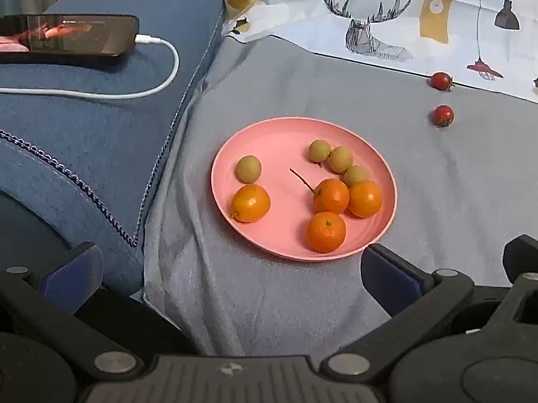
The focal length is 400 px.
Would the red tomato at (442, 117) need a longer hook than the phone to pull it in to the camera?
yes
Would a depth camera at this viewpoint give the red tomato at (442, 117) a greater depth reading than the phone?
yes
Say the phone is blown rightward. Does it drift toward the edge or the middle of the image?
the middle
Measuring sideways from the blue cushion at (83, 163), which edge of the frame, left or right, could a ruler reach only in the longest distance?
right
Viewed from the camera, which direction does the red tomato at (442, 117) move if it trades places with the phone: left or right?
left
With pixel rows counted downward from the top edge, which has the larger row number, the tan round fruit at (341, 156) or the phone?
the tan round fruit
